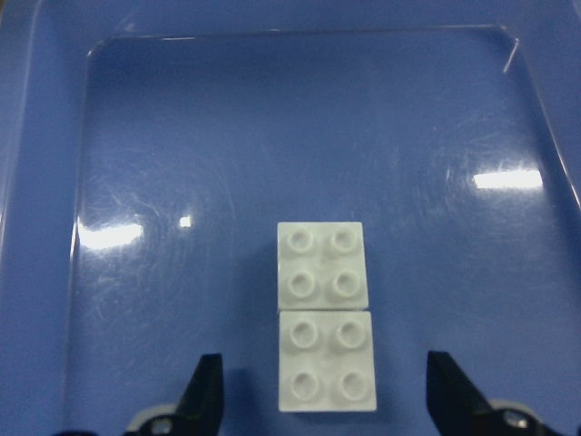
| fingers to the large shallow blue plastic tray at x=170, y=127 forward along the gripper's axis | 42 mm |
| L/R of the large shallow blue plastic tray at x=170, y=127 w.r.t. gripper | Left |
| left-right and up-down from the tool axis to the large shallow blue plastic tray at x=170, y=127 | 68 mm to the left; 97 mm up |
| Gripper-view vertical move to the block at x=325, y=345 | Up |
